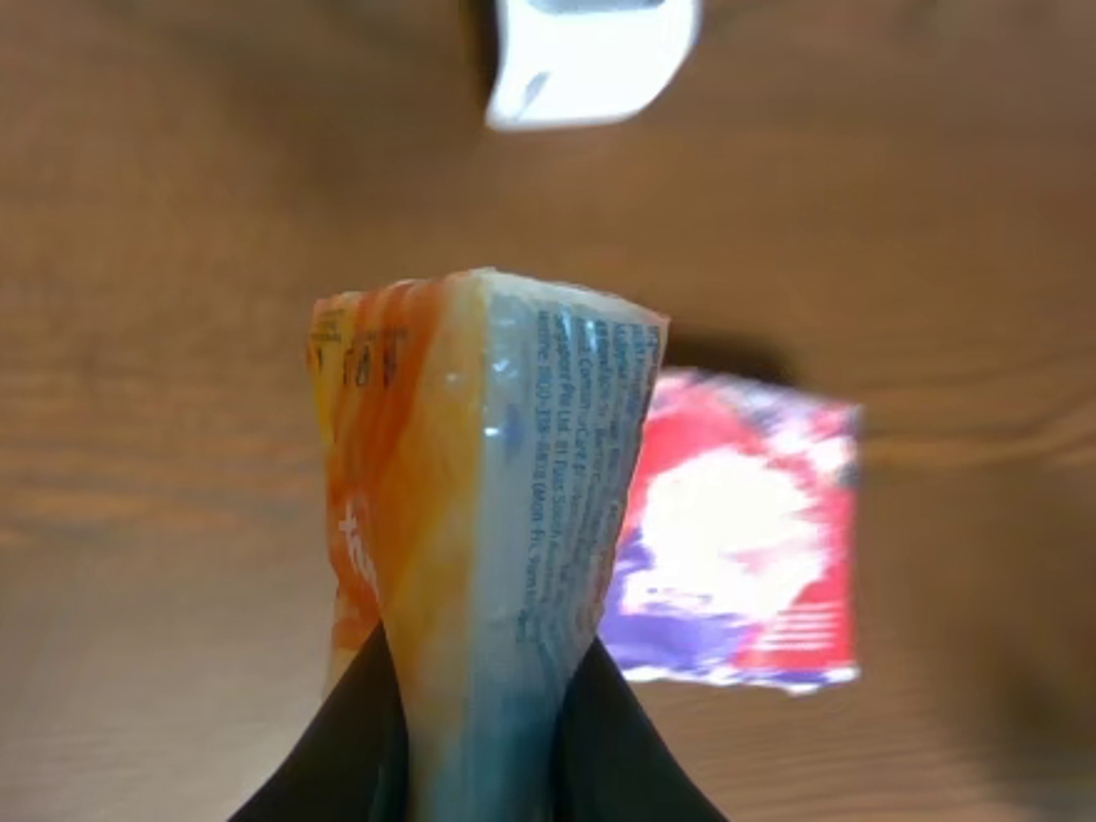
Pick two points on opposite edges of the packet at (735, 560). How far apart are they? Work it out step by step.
Real span ≈ 12.6 cm
Edges: (726, 683), (749, 383)
Apparent span = √((749 - 726)² + (683 - 383)²) = 301 px
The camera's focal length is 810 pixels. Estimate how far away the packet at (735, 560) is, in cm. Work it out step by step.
Distance from the camera = focal length · real span / apparent span = 810 · 12.6 / 301 = 33.9 cm
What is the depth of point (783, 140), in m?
0.434
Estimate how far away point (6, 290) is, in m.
0.338
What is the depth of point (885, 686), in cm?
40.5
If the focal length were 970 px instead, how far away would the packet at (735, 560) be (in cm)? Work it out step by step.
Distance from the camera = focal length · real span / apparent span = 970 · 12.6 / 301 = 40.6 cm
